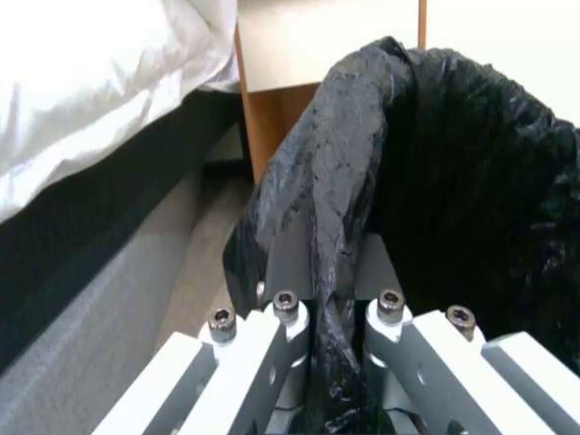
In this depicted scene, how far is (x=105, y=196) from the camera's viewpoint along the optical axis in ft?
1.446

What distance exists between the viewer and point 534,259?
0.211m

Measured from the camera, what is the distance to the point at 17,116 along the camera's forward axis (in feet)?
0.908

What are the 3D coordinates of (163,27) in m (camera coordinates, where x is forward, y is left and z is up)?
(0.468, 0.185, 0.208)

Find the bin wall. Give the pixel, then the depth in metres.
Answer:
(486, 182), 0.195 metres

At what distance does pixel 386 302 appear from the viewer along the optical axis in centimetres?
9.4

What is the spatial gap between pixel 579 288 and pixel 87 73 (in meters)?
0.454

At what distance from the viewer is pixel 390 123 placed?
0.147 meters

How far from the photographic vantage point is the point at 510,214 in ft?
0.674

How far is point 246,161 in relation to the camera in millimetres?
1151

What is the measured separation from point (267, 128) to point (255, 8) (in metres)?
0.245

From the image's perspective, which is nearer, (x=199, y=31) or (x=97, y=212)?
(x=97, y=212)

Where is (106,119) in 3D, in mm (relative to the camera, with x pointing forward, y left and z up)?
(384, 220, 88)

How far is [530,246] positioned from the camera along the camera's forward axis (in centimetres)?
21.0

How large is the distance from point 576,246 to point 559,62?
0.928 meters

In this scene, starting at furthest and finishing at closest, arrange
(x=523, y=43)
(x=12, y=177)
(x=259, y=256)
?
1. (x=523, y=43)
2. (x=12, y=177)
3. (x=259, y=256)

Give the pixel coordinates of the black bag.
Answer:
(329, 246)

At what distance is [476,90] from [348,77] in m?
0.083

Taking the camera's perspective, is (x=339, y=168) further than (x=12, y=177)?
No
